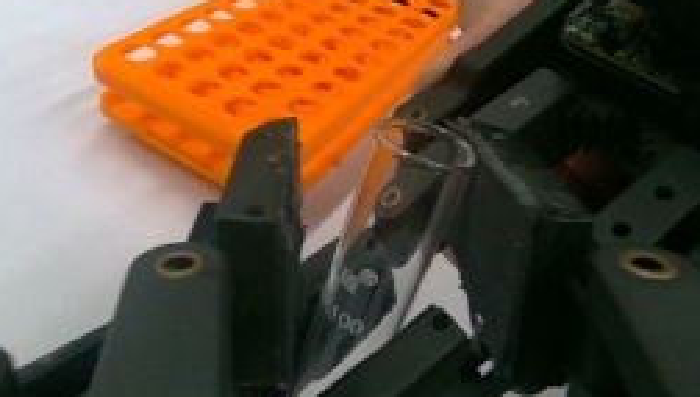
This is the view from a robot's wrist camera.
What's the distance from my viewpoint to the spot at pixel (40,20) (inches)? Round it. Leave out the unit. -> 15
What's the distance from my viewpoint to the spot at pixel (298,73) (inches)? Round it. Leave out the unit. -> 13
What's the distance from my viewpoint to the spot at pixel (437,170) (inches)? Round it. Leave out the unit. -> 4
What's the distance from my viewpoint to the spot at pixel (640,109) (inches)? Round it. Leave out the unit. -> 5
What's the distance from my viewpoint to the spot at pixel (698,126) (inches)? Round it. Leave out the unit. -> 4
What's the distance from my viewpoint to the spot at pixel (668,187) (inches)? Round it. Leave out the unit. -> 4
